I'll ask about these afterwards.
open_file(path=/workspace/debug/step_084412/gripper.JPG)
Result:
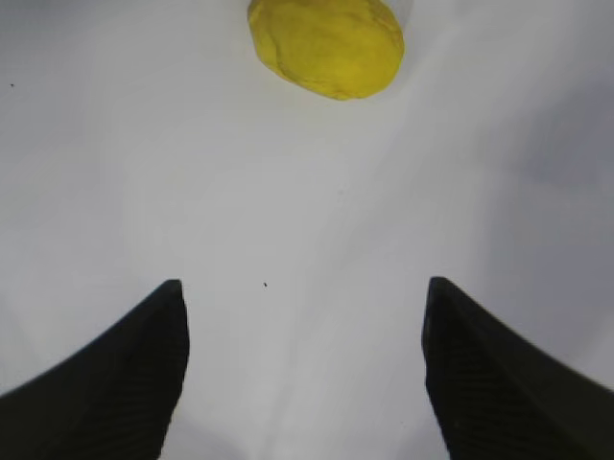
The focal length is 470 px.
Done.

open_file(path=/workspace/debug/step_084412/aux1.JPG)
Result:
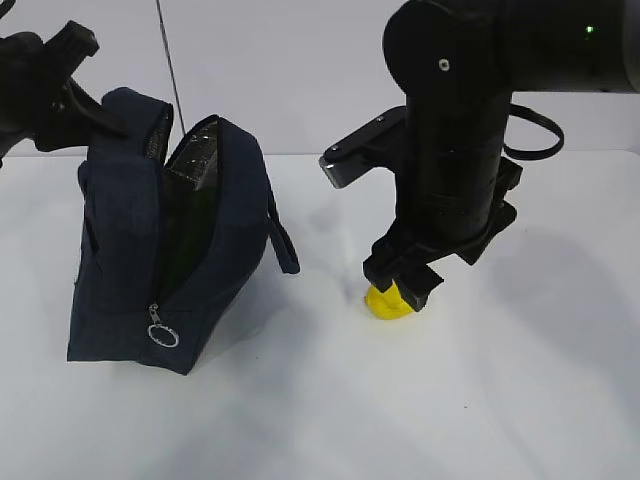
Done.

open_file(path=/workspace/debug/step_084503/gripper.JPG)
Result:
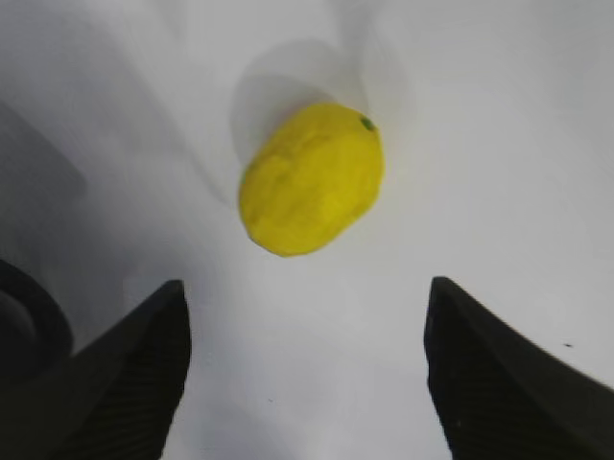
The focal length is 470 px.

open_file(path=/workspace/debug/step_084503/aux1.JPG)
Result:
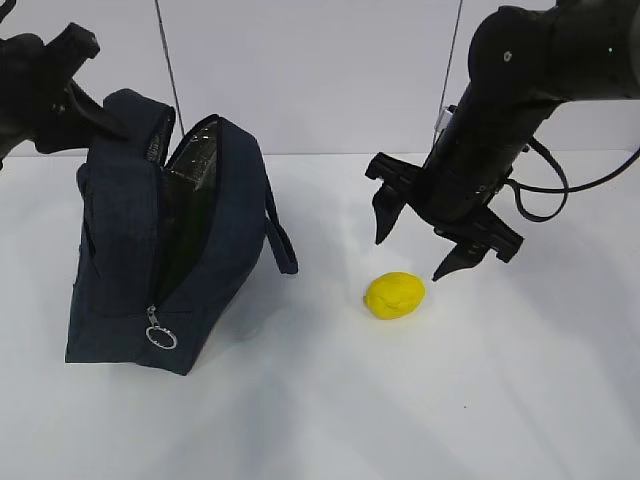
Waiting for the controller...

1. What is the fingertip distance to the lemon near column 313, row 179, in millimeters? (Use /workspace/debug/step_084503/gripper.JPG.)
58
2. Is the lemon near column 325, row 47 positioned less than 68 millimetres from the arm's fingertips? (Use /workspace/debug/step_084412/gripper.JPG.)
no
